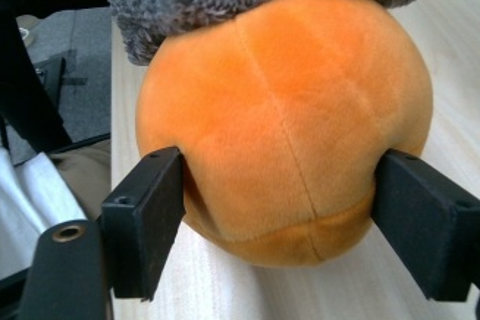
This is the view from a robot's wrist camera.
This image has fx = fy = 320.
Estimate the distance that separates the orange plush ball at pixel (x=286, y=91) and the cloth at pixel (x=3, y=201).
27.8 cm
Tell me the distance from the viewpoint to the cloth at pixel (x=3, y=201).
26.2 cm
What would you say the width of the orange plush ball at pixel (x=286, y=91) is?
7.7 cm
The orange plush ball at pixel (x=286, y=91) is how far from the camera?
9.7 cm
